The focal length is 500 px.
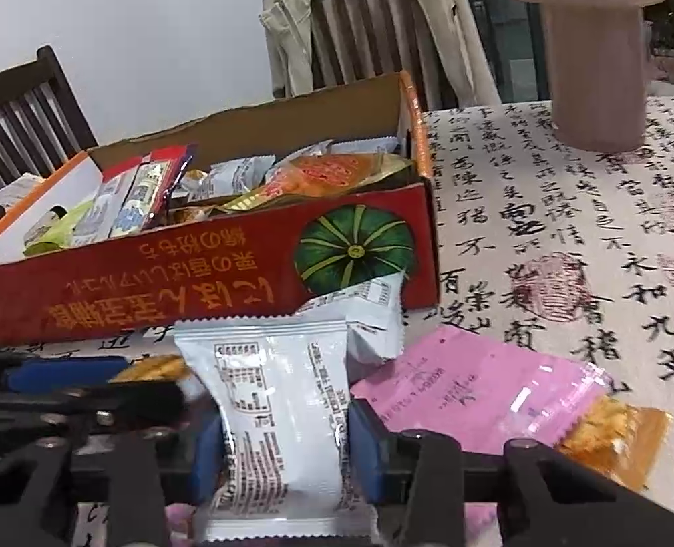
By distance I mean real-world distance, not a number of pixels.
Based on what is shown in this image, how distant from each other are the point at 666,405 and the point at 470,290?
0.386 feet

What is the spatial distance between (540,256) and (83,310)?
0.875ft

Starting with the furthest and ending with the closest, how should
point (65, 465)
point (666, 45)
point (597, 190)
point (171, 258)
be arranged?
point (666, 45) > point (597, 190) > point (171, 258) > point (65, 465)

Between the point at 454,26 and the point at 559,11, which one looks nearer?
the point at 559,11

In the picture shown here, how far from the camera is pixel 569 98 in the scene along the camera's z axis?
354 mm

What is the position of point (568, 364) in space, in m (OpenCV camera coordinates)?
(0.076, 0.029, 0.148)

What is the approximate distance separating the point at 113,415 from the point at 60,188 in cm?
34.5

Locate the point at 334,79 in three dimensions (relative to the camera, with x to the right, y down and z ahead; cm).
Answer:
(0.1, -48.7, 118.2)

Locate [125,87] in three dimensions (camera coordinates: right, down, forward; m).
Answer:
(-0.619, -0.566, 1.324)

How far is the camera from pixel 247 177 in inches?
15.38

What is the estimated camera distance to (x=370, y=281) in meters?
0.22

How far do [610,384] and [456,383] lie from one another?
78 millimetres

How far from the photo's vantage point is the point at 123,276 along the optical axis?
250 mm

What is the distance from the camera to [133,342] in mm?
277

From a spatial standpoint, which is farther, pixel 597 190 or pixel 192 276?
pixel 597 190

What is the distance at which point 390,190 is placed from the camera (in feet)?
0.69

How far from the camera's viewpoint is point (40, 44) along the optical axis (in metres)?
0.97

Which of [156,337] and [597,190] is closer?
[156,337]

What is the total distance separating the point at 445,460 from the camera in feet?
0.28

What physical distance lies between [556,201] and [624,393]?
15.9 centimetres

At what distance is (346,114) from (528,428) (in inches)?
12.96

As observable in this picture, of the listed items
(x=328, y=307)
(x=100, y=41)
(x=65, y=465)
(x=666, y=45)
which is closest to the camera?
(x=65, y=465)

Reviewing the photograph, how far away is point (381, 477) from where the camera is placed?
0.304ft
